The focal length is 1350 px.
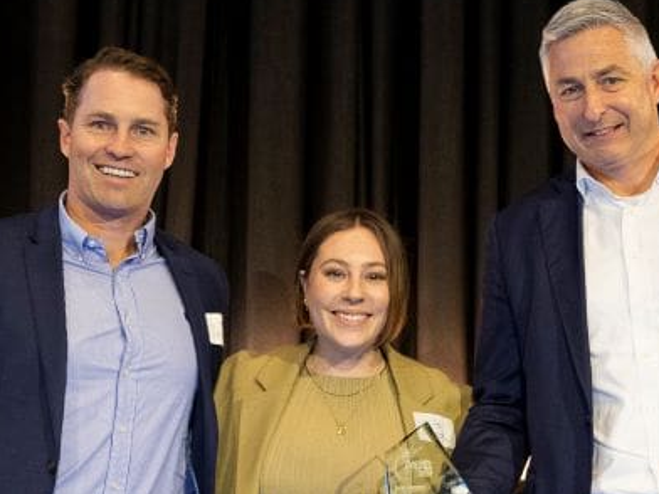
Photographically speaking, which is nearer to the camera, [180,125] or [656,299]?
[656,299]

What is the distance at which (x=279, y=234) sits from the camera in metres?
3.61

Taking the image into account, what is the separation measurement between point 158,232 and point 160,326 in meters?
0.30

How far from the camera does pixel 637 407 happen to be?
2169 millimetres

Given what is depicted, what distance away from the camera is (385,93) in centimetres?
370

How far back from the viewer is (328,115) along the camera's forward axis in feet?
12.1

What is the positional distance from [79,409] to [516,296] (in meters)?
0.79

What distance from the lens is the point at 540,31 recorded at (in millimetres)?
3701

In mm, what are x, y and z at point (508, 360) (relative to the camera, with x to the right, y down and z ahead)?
(319, 202, 2388)

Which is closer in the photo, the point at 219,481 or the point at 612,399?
the point at 612,399

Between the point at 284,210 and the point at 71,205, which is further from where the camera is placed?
the point at 284,210

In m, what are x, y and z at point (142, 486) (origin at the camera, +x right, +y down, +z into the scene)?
(-0.33, 0.42, 2.36)

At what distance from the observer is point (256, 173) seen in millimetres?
3624

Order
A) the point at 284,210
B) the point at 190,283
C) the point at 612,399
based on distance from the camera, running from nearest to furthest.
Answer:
the point at 612,399 < the point at 190,283 < the point at 284,210

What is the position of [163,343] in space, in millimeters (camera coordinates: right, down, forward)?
(-300, 176, 2454)

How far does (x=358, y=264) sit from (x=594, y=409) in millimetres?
681

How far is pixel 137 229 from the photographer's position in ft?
8.42

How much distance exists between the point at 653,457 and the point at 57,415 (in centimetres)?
99

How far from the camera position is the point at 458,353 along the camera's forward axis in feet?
11.7

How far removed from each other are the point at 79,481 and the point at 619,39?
120cm

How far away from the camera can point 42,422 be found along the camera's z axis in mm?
2286

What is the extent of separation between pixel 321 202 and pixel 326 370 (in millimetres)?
997

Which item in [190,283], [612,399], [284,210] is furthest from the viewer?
[284,210]
